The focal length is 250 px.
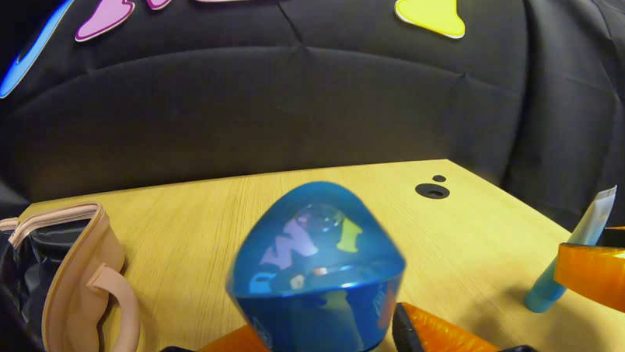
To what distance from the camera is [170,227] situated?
29.1 centimetres

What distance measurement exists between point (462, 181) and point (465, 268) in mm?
249

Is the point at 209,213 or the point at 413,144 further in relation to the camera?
the point at 413,144

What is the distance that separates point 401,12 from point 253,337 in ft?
1.546

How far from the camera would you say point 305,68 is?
0.334 m

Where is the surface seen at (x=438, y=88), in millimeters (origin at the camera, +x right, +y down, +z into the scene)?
(220, -187, 383)

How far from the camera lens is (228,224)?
0.298 m

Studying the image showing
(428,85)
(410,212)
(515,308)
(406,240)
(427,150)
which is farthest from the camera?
(427,150)

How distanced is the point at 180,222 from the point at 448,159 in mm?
515

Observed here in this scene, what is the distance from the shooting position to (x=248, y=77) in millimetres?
327

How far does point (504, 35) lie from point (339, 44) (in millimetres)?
378

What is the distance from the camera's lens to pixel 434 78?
37.1 cm

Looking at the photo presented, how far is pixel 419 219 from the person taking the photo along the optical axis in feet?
0.963

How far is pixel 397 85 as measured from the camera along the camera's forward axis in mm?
371

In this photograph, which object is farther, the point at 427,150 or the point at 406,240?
the point at 427,150

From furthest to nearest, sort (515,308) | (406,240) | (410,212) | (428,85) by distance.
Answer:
(428,85) → (410,212) → (406,240) → (515,308)

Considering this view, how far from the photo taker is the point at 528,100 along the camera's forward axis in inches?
16.08

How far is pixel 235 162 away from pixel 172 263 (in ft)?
0.734

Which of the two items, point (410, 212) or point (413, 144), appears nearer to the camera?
point (410, 212)

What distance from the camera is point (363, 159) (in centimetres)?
45.0

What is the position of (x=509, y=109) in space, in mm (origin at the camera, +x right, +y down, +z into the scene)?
(439, -189, 420)

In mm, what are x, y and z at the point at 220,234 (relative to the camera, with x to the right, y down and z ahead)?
(-113, 77, 279)

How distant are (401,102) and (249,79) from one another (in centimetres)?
25.0
